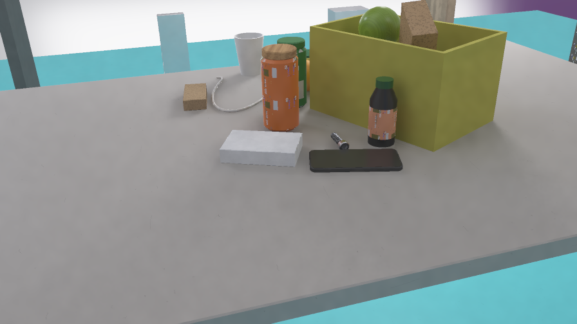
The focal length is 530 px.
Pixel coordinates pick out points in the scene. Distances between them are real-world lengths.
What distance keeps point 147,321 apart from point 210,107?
2.075 ft

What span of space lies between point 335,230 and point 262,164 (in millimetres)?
220

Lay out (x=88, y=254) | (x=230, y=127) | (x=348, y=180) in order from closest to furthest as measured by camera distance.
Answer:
(x=88, y=254) → (x=348, y=180) → (x=230, y=127)

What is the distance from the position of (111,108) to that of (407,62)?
626 millimetres

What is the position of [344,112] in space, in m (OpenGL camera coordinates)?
(0.109, 0.096, -1.021)

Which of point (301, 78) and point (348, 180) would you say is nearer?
point (348, 180)

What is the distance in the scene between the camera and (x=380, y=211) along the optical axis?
72.8 cm

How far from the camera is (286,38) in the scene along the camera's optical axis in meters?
1.06

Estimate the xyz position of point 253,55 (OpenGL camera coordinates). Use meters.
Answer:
(-0.085, 0.259, -1.276)

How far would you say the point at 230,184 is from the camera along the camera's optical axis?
80.7 centimetres

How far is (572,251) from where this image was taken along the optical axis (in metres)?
0.68

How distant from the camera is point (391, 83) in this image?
34.41 inches

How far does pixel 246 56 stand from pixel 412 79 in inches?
20.36

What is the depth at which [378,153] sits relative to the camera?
875 millimetres

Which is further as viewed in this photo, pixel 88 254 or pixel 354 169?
pixel 354 169

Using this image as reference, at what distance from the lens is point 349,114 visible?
3.320 ft

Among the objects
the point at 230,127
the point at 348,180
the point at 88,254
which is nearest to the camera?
the point at 88,254

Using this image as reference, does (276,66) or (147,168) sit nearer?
(147,168)

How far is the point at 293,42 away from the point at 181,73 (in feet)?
1.36

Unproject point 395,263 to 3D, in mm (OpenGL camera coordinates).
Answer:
(126, -121, -623)

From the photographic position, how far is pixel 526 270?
201.2 centimetres

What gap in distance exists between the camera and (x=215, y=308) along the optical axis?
561 mm

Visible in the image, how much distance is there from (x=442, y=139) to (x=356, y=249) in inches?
13.36
